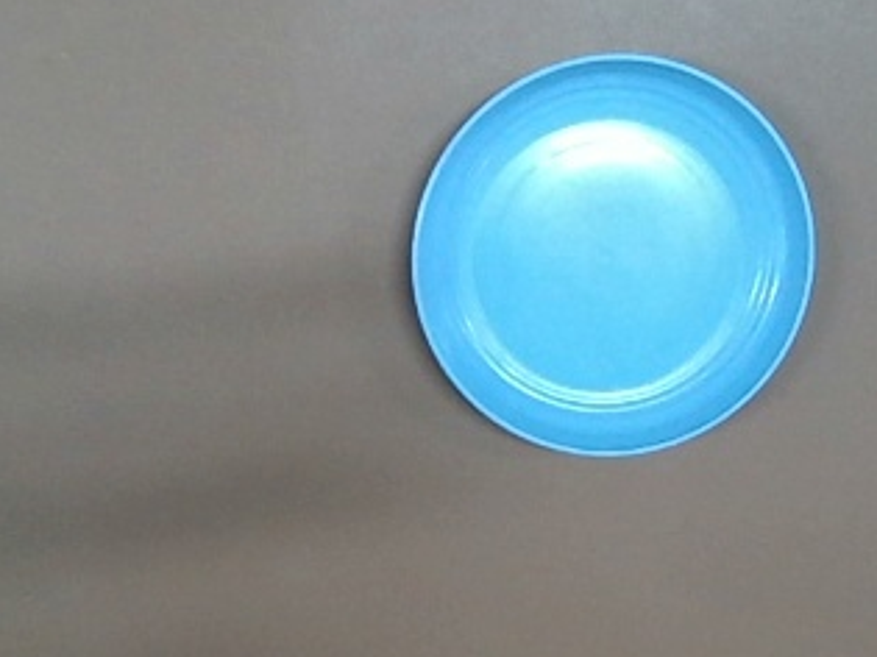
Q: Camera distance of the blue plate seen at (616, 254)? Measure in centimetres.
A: approximately 55 cm
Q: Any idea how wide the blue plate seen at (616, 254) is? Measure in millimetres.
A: approximately 199 mm
